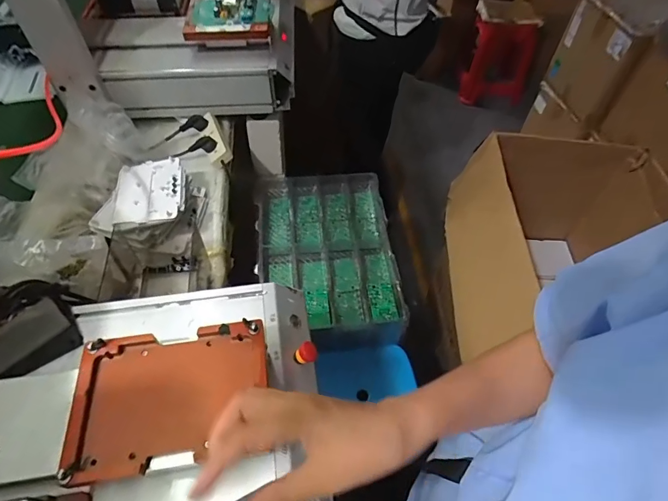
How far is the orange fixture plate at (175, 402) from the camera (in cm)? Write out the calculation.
Edge pixels: (71, 409), (267, 384)
Real span ≈ 23.5 cm
Span in pixels = √((267 − 71)² + (409 − 384)²) = 198 px
Focal length ≈ 410 px
Distance from the camera = focal length × real span ÷ span in pixels = 410 × 23.5 ÷ 198 = 48.7 cm
